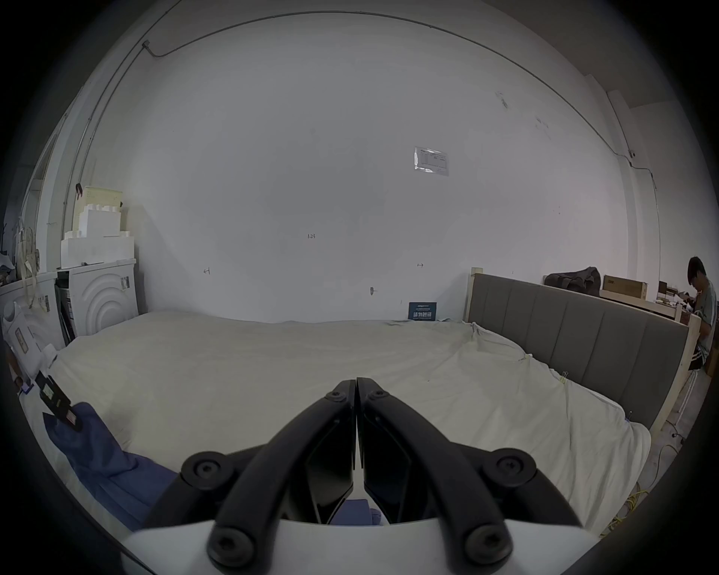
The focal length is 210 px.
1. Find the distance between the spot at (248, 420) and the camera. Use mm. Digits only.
376
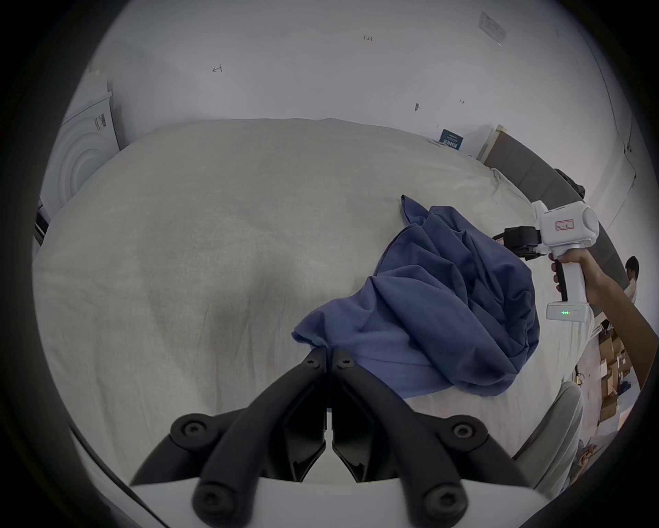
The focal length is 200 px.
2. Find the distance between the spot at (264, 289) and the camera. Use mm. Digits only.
199
